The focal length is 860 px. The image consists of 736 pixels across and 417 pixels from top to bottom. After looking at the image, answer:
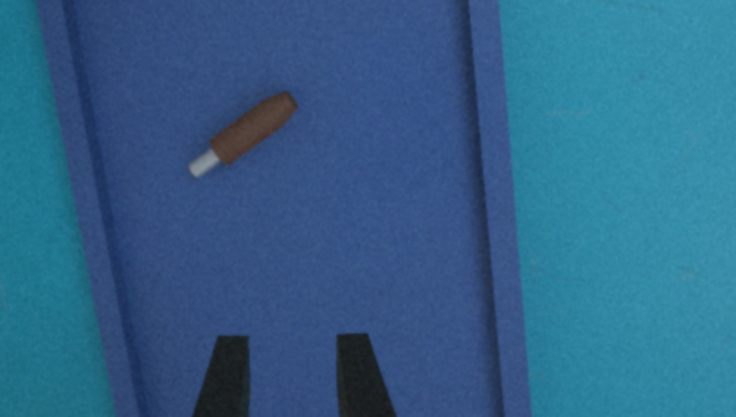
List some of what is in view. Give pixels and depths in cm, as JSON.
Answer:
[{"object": "plug", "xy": [246, 132], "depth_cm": 24.8}, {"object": "tray", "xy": [325, 196], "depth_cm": 26.1}]

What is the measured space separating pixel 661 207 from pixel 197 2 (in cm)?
14.7

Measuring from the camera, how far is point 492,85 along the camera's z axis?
239 mm

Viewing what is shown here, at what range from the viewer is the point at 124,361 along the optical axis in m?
0.273

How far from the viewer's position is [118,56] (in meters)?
0.256

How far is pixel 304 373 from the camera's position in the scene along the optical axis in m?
0.276

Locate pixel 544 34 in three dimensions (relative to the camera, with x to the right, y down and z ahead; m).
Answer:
(0.049, -0.049, 0.245)

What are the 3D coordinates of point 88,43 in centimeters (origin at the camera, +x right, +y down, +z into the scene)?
(-8.5, -5.0, 25.6)

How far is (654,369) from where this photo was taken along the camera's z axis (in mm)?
267

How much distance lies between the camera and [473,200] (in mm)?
256

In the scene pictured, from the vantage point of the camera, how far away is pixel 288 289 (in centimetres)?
26.9

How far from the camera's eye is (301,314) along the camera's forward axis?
271mm
